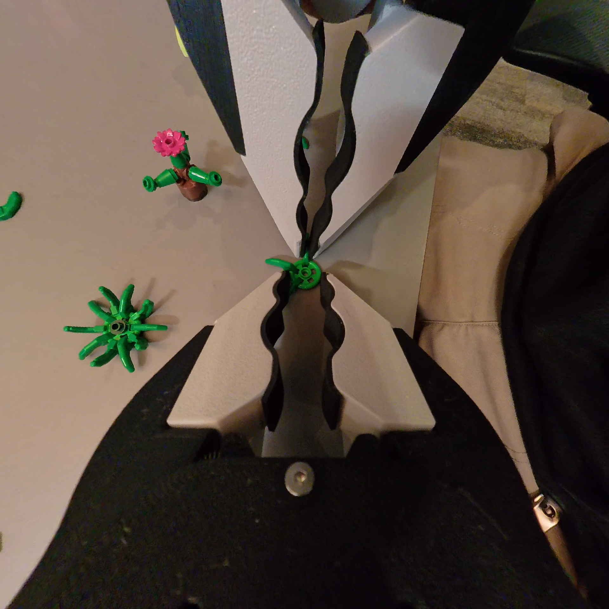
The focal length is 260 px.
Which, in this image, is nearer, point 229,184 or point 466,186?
point 229,184

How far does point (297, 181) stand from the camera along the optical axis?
10.3cm

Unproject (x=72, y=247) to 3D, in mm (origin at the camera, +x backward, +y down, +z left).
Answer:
(-147, -33, 134)

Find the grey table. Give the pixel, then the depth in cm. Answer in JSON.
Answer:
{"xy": [66, 99], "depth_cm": 16.7}

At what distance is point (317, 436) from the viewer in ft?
0.444

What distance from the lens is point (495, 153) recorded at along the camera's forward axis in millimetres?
248

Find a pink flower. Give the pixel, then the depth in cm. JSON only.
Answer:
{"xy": [169, 143], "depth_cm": 12.7}

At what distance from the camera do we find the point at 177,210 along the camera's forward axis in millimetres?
157

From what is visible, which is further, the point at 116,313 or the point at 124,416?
the point at 116,313

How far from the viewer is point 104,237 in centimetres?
15.0

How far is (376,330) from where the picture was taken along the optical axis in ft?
0.310

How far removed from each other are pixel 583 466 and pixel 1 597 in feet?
0.932

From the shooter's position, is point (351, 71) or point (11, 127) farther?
point (11, 127)

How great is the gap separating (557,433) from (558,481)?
0.029 meters

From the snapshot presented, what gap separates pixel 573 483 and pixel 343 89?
22.2 cm

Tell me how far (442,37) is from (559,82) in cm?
175.2

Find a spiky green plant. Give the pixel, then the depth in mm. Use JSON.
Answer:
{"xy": [117, 327], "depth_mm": 133}

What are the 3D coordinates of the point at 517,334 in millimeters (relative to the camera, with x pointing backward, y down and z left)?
(-165, 19, -138)

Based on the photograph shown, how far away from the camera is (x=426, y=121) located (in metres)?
0.085

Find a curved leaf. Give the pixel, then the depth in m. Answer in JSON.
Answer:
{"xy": [277, 262], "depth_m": 0.148}

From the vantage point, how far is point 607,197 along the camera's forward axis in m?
0.145
